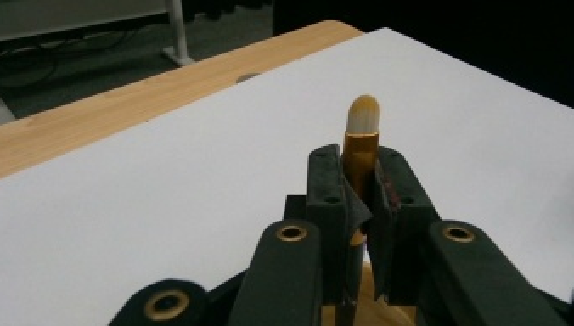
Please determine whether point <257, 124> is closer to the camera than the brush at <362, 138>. No.
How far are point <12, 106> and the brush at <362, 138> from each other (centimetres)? About 168.0 cm.
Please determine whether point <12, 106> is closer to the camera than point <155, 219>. No.
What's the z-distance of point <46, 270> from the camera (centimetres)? About 23.3 cm.
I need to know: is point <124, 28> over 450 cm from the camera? No.
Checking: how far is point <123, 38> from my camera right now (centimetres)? About 188.1 cm.
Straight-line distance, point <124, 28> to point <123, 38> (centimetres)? About 5.5 cm.
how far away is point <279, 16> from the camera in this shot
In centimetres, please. About 137.3 cm.
